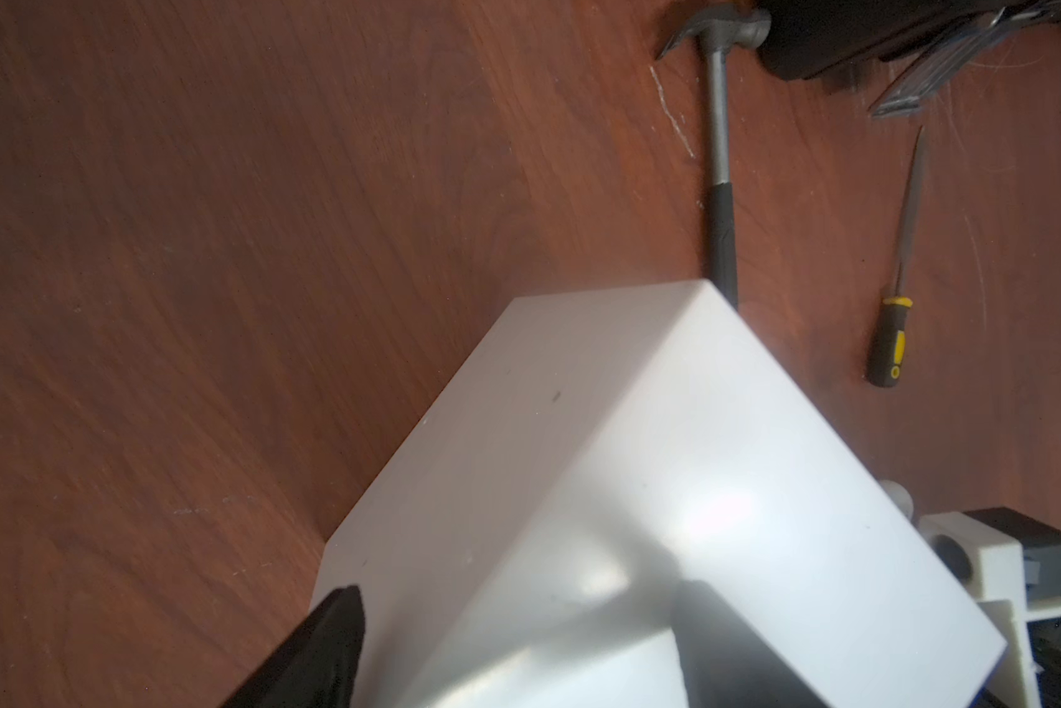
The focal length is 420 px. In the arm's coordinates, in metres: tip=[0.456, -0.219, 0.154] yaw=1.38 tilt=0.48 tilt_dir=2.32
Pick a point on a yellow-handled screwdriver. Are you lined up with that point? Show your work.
Yellow-handled screwdriver: pixel (886, 356)
Spot straight below the gripper: (524, 591)
Offset right in the picture ≈ 0.317 m
Offset up in the picture ≈ 0.031 m
Picture right, in the arm's axes = (cos(yaw), sin(yaw)) = (cos(1.38), sin(1.38)) = (0.190, 0.982)
Picture up, in the arm's axes = (-sin(yaw), cos(yaw)) = (-0.982, 0.190)
Move = offset right × picture right + offset up × picture up = 0.317 × (0.190, 0.982) + 0.031 × (-0.982, 0.190) = (0.030, 0.317) m
Goal = tip + move = (0.456, -0.219) + (0.030, 0.317) = (0.486, 0.098) m
Length of the move = √(0.030² + 0.317²) = 0.318 m
Lined up (within 0.02 m)? 0.318 ≥ 0.02, so no
